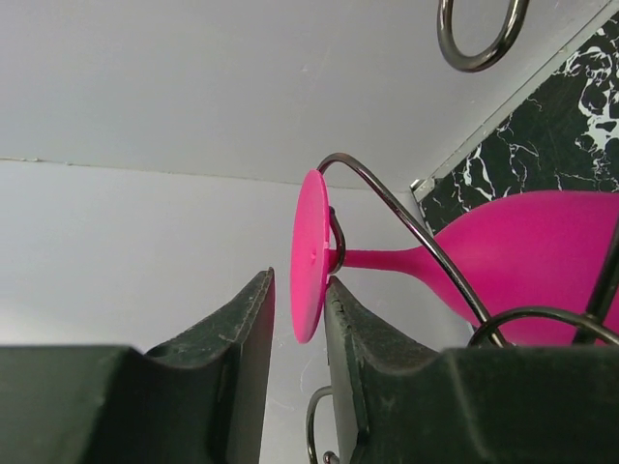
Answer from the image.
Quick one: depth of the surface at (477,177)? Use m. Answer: Roughly 0.50 m.
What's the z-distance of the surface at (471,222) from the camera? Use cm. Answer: Roughly 15 cm.
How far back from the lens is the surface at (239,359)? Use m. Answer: Roughly 0.07 m.
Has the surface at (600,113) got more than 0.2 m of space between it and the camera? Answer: Yes.
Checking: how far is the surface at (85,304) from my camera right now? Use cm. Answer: Roughly 37 cm.
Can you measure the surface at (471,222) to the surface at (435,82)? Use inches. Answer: Roughly 14 in.
